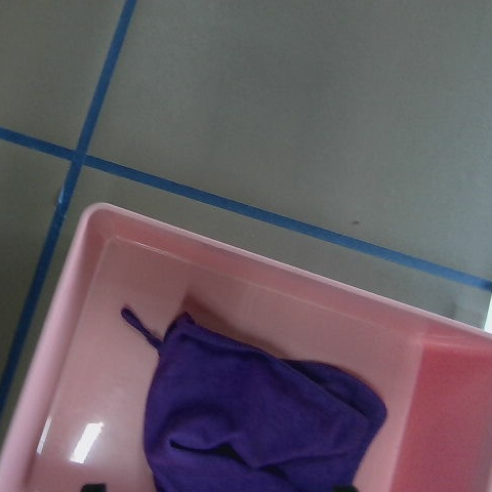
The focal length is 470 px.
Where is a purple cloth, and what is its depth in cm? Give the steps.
Pixel: (243, 419)
Endpoints: (148, 400), (380, 400)
Size in the image = 380 - 148 = 232 px
Actual size ≈ 20.4 cm
Distance from the camera = focal length × actual size / size in the image = 470 × 20.4 / 232 = 41.3 cm
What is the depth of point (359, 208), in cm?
44.6
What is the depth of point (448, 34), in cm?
47.0
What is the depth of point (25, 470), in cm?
38.8
